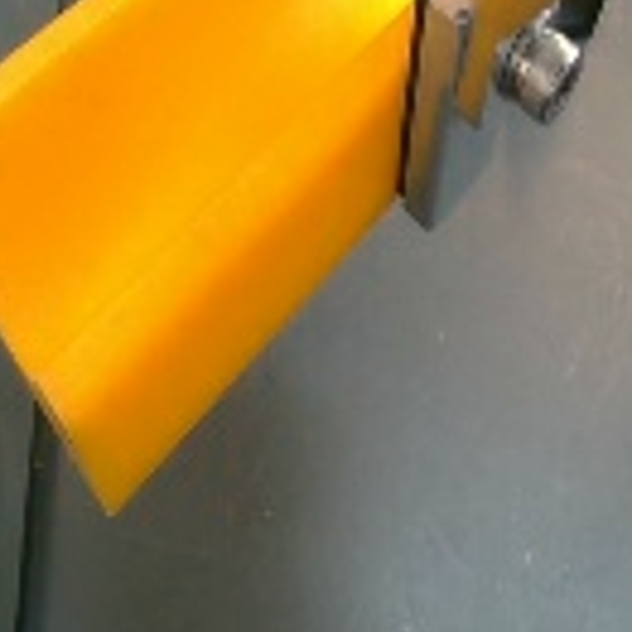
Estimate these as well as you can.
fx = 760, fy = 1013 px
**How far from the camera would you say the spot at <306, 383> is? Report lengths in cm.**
About 24.6 centimeters

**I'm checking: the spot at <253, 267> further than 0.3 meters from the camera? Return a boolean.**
False

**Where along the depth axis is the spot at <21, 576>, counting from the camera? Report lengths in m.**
About 0.215 meters

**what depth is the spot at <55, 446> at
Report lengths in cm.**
About 23.0 centimeters

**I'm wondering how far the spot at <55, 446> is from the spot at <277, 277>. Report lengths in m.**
About 0.127 meters

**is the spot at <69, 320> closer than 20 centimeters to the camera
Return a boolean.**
True

